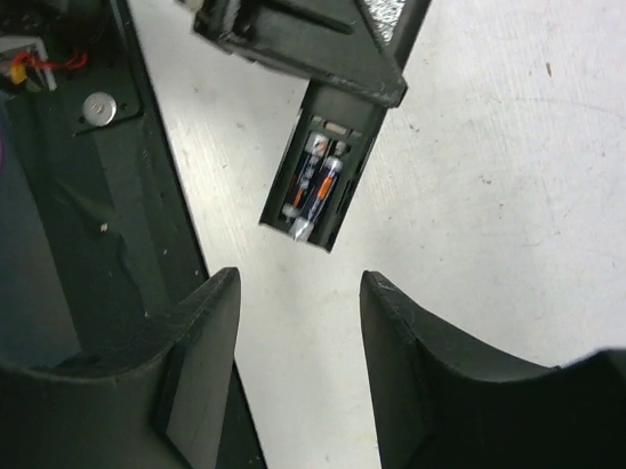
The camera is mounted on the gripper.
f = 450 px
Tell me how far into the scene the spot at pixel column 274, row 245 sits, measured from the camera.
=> Somewhere near 16.2 inches.
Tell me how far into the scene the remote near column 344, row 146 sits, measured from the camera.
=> Somewhere near 8.5 inches.
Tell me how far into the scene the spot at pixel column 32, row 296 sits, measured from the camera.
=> Somewhere near 16.5 inches.
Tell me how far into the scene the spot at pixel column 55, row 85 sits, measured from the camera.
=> Somewhere near 15.7 inches.
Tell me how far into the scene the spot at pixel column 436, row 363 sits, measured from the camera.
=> Somewhere near 2.9 inches.
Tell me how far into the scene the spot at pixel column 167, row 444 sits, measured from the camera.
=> Somewhere near 2.9 inches.
